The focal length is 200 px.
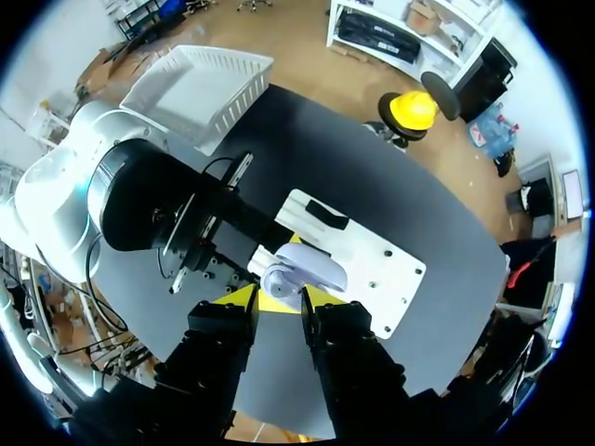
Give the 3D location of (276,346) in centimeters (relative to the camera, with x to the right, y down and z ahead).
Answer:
(-1.8, 23.1, 29.5)

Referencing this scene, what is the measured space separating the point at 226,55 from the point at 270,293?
490mm

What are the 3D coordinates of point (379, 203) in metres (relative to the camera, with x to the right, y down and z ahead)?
(0.169, -0.023, 0.330)

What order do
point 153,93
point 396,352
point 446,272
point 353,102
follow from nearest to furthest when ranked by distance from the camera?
point 396,352
point 446,272
point 153,93
point 353,102

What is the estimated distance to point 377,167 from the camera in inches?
13.40

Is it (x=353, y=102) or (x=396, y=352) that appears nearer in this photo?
(x=396, y=352)

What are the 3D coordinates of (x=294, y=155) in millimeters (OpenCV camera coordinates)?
(14, -111, 347)

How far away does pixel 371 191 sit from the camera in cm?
33.4

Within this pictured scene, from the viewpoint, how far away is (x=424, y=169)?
0.339m

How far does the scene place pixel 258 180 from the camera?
0.341 m

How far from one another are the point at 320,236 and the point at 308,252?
0.683ft

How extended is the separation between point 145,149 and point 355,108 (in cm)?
145.8

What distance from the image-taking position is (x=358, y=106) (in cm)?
120.2

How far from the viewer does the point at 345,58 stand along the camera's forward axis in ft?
4.200

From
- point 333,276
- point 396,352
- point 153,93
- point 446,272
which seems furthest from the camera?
point 153,93

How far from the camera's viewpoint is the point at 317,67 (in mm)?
1264

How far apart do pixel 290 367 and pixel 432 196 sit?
0.443 metres

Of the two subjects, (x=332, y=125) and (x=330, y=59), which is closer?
(x=332, y=125)

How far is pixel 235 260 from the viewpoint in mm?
320

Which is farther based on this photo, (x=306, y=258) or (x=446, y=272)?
(x=446, y=272)

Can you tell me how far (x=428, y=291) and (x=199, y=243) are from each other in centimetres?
40.7

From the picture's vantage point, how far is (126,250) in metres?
0.091

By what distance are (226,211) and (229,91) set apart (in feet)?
1.253
